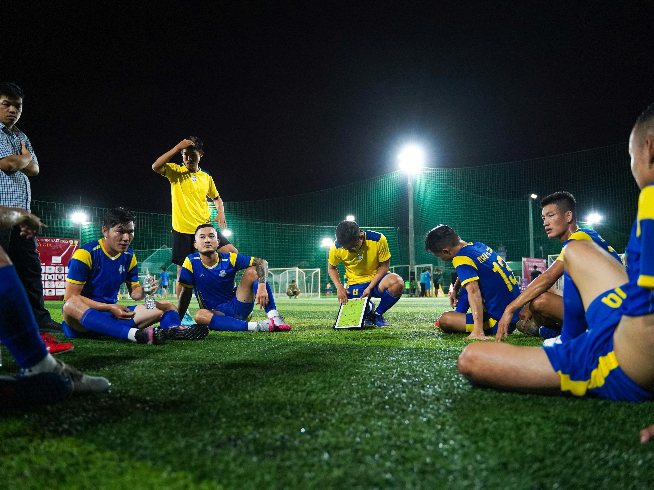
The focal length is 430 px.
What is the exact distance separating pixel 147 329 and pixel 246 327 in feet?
4.52

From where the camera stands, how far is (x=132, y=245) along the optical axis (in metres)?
19.8

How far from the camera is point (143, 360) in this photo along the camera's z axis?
107 inches

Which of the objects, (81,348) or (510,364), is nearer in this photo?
(510,364)

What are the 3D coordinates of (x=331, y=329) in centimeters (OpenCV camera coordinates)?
(5, 101, 512)

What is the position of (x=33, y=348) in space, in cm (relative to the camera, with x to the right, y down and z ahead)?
(-111, 39, 161)

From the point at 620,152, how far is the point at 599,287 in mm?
19848

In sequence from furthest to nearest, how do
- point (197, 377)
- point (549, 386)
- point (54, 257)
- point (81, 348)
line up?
point (54, 257) → point (81, 348) → point (197, 377) → point (549, 386)

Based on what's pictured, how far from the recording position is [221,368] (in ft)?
7.87

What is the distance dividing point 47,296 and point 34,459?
605 inches

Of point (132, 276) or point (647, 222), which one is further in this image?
point (132, 276)

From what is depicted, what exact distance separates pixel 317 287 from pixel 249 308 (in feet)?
66.2

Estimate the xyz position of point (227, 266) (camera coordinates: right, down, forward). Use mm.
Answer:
(-1153, 247, 4988)

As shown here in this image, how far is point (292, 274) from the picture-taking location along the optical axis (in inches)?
936

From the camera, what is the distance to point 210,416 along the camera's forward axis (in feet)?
4.75

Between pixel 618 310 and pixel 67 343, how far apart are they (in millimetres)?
3649

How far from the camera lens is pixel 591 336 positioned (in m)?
1.64

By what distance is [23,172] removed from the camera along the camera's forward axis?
3.82m

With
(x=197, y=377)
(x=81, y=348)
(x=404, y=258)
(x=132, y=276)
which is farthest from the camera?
(x=404, y=258)

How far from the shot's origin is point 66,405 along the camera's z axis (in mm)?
1590

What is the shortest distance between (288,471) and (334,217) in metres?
22.5

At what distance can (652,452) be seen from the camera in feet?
3.82

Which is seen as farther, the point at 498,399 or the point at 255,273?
the point at 255,273
